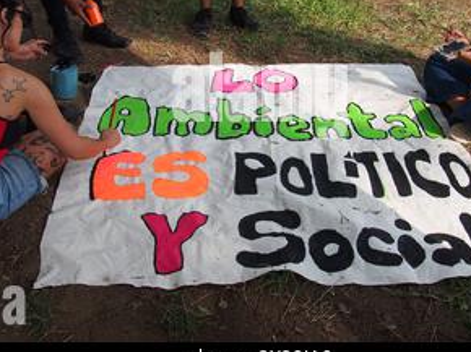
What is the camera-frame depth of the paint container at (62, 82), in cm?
300.6
